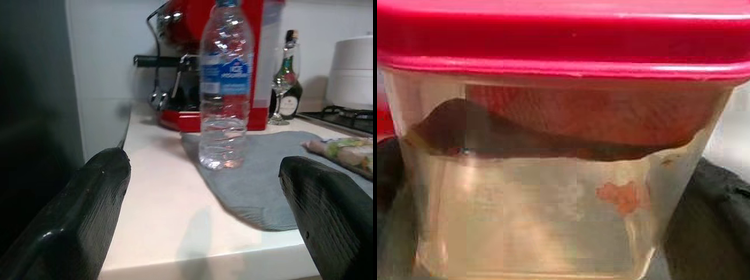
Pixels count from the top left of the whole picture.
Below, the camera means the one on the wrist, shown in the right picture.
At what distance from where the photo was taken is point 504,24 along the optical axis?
2.18 inches

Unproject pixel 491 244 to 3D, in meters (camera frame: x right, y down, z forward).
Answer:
(-0.015, 0.021, 0.095)

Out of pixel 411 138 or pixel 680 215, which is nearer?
pixel 411 138

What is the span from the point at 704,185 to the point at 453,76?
0.05 metres

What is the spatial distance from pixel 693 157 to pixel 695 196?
0.48 inches

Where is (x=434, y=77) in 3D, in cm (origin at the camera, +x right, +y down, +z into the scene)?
(-1.7, -0.8, 5.9)

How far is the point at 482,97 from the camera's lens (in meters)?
0.06

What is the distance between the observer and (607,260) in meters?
0.10

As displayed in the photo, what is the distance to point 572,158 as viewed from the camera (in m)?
0.08

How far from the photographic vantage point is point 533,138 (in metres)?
0.07

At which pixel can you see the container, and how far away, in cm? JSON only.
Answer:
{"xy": [561, 61], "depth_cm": 5.9}

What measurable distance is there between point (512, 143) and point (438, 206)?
0.071ft

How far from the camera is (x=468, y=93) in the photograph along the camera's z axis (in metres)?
0.06

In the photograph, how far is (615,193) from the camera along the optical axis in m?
0.08

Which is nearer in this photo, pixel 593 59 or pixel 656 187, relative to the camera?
pixel 593 59

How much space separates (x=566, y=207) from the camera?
88mm
